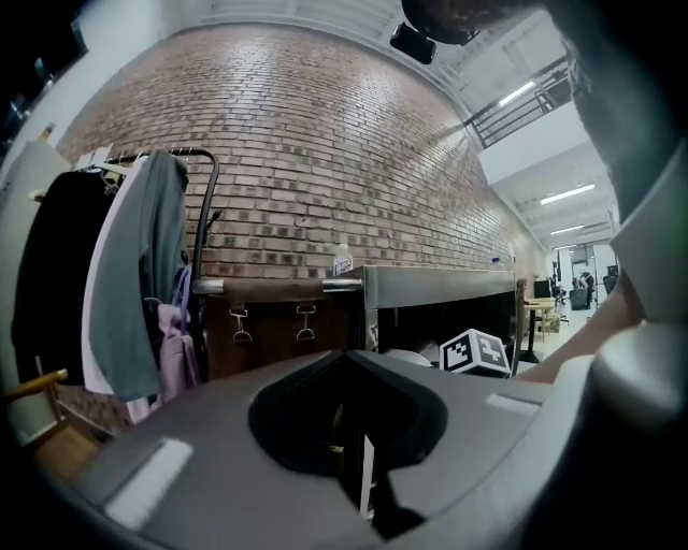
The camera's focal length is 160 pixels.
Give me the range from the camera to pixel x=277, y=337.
It's roughly 24.6 cm from the lens.

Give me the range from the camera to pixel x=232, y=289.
It's roughly 21.2 cm from the lens.

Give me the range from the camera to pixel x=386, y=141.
It's roughly 103.1 cm from the lens.

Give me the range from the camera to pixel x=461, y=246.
It's roughly 122.3 cm from the lens.

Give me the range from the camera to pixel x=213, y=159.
It's roughly 40.1 cm from the lens.

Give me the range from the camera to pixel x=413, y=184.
It's roughly 106.3 cm from the lens.

